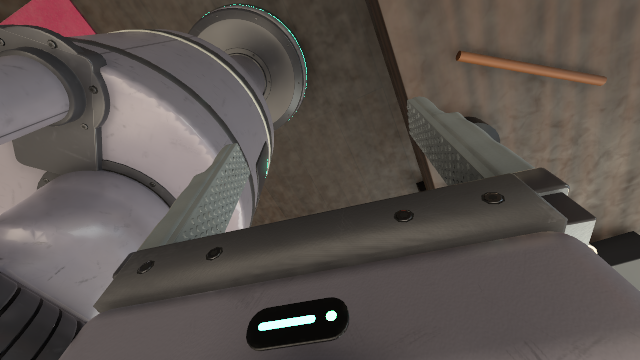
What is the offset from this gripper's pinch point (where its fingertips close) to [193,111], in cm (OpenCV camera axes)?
(-12.7, -4.0, 9.1)

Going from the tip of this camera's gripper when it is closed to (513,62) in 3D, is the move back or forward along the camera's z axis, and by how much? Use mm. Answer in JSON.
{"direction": "forward", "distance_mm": 272}

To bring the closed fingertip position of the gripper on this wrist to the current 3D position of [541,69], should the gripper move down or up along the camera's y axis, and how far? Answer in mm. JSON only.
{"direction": "up", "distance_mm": 155}

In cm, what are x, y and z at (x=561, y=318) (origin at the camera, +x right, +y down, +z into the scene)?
(3.5, 2.0, 4.0)

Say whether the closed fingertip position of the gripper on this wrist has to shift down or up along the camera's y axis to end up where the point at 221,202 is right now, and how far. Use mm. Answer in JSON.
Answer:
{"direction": "down", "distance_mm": 39}

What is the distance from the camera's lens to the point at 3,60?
192 millimetres

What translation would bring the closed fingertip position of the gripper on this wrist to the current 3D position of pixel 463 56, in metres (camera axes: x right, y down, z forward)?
(0.229, -0.172, 0.266)

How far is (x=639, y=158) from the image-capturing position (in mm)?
564

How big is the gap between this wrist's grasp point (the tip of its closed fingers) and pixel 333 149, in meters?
1.182

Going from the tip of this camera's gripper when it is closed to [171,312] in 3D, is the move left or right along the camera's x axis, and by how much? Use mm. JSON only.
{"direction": "left", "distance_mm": 34}

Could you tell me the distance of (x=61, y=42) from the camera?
0.215 m

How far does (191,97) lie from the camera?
287mm

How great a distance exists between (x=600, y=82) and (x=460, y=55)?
25.2 cm

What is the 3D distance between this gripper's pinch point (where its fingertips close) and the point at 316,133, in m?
1.147

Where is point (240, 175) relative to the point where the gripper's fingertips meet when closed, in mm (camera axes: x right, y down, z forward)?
(-52, 24, -7)

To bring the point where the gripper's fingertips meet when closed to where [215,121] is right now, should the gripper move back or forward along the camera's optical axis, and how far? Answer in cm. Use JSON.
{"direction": "forward", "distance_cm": 11.7}

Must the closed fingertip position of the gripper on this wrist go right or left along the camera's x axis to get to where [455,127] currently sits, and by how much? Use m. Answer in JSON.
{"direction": "right", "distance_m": 0.057}

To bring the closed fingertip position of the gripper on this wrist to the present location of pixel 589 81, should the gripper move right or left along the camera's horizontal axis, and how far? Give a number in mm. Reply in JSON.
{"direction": "right", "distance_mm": 453}

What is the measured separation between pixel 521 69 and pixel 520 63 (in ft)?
0.033
